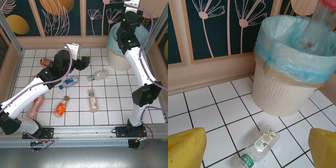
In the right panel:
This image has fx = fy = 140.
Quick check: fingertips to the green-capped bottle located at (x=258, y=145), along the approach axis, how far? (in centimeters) 21 centimeters
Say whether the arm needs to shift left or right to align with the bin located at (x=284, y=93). right
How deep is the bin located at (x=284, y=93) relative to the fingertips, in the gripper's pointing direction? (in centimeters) 31 centimeters
